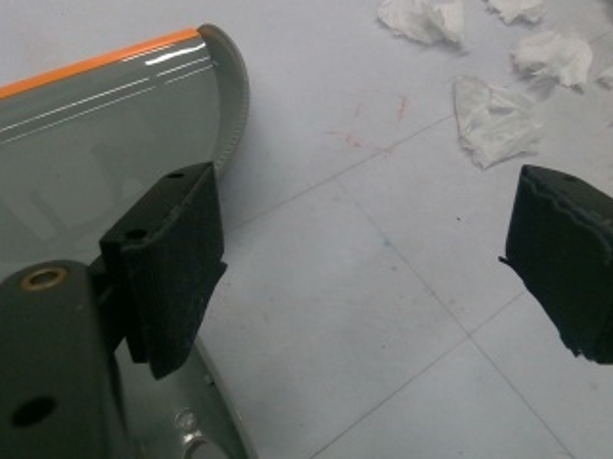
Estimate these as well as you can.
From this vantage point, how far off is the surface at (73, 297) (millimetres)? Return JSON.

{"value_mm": 71}

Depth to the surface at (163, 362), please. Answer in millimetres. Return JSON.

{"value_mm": 82}

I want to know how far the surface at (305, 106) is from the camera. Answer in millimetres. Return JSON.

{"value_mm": 224}

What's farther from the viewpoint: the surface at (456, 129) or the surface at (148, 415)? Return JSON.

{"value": "surface at (456, 129)"}

